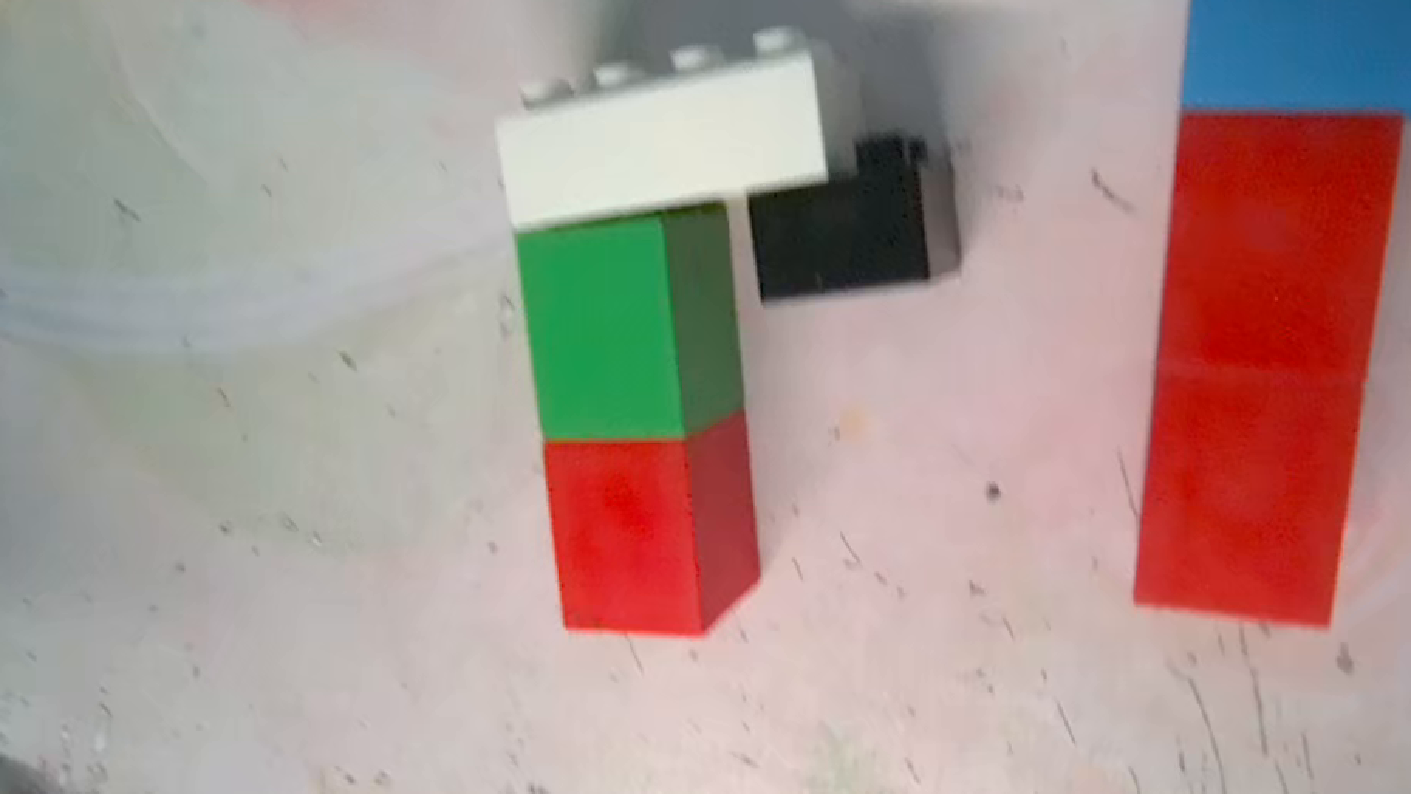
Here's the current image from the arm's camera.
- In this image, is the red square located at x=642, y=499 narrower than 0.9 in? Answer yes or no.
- no
